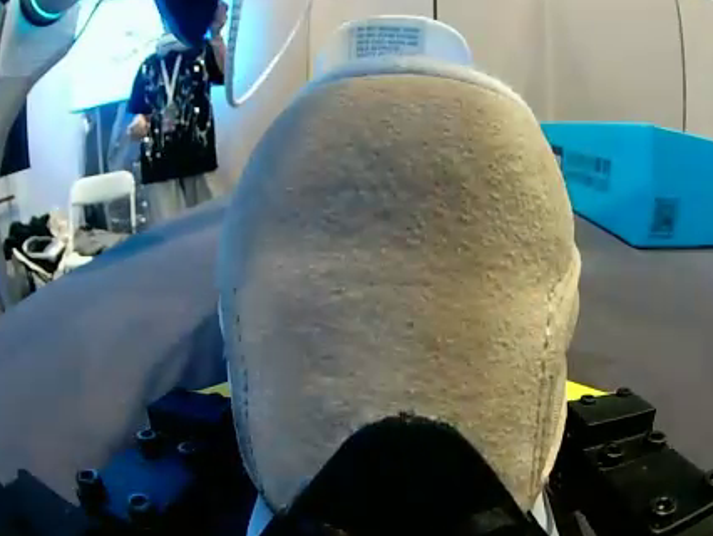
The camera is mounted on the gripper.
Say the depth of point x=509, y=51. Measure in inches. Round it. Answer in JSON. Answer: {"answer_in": 54}
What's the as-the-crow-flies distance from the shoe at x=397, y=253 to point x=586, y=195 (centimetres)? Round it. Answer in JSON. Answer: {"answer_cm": 48}
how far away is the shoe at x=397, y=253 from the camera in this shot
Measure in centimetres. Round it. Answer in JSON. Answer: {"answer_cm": 6}
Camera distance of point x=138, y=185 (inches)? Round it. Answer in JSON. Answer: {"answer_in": 64}
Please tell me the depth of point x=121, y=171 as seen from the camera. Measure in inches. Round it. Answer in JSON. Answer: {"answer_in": 64}
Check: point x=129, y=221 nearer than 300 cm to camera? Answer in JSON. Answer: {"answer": true}
